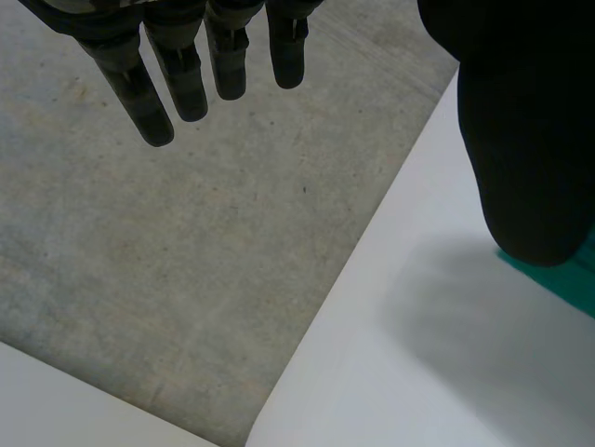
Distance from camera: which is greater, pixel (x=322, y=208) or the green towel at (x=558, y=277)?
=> pixel (x=322, y=208)
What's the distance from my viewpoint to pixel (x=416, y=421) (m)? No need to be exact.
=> 0.20
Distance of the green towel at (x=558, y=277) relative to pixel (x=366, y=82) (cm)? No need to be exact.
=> 39
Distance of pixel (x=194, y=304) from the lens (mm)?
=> 486
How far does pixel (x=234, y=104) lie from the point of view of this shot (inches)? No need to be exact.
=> 19
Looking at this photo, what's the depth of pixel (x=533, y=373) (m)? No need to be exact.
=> 0.15
